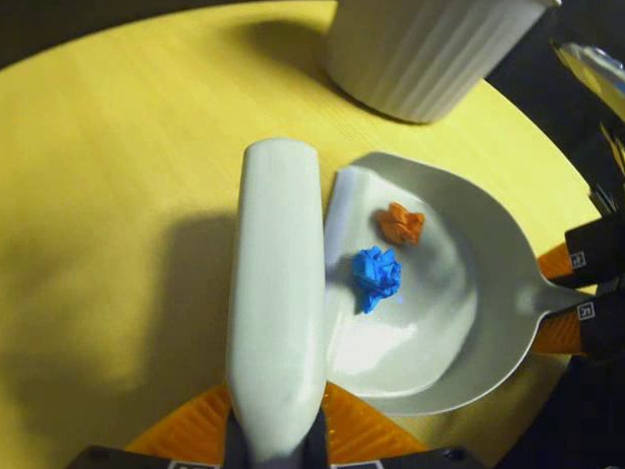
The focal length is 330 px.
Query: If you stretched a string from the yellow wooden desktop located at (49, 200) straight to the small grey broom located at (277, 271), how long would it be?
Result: 18.5 cm
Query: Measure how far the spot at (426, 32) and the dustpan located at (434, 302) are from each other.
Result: 23.3 cm
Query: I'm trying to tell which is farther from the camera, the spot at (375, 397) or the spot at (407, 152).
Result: the spot at (407, 152)
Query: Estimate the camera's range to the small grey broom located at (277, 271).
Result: 11.5 cm
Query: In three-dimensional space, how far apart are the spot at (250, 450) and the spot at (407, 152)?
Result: 27.9 cm
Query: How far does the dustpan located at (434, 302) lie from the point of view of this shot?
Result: 21.5 cm
